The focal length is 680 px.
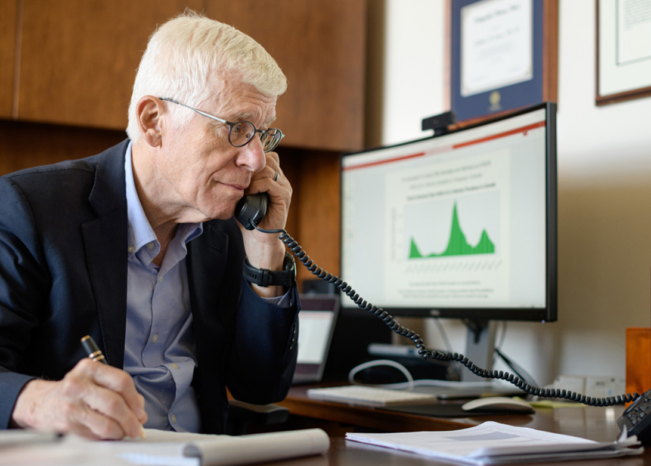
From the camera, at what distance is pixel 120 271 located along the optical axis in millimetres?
1163

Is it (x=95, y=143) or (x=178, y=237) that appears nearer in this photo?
(x=178, y=237)

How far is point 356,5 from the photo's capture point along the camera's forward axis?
2.32 metres

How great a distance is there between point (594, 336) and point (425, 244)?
0.45 meters

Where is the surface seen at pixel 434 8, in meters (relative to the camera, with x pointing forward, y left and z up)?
(2.14, -0.34, 0.71)

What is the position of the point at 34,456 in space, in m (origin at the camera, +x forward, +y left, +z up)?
(0.46, 0.20, -0.15)

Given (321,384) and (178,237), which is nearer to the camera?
(178,237)

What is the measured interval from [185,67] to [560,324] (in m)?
1.08

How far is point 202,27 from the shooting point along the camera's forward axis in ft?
4.03

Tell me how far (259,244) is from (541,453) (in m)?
0.73

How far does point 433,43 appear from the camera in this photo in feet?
7.01

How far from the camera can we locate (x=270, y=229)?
136 cm

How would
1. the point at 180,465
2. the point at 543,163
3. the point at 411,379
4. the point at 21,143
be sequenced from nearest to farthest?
the point at 180,465
the point at 543,163
the point at 411,379
the point at 21,143

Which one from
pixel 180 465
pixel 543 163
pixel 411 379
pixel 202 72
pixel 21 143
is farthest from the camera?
pixel 21 143

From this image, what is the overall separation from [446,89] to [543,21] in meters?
0.38

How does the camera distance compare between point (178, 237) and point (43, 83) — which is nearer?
point (178, 237)

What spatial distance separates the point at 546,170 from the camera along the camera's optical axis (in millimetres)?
1423

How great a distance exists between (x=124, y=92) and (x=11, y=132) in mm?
449

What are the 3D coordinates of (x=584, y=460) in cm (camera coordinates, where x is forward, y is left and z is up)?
(80, -31, -27)

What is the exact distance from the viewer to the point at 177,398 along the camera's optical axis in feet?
4.13

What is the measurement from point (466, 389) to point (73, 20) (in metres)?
1.49

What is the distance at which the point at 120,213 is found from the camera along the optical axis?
3.93ft

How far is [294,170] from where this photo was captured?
8.44ft
